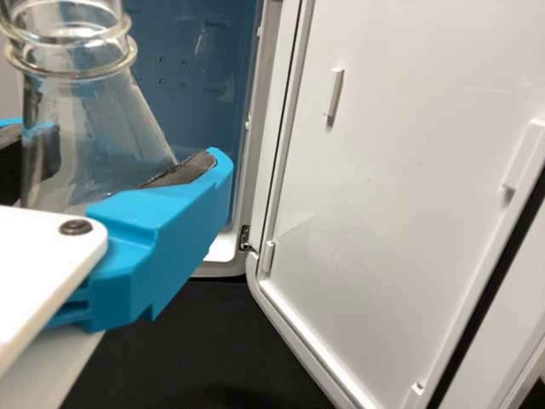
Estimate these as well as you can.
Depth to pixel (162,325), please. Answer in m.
0.370 meters
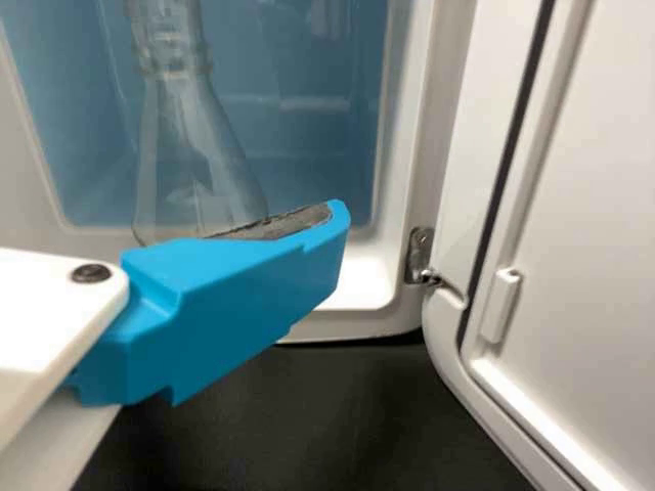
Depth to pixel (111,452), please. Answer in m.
0.199 meters
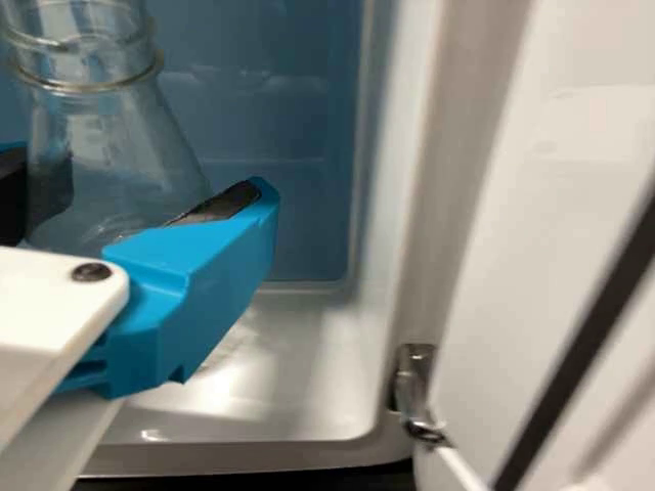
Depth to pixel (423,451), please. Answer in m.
0.144 meters
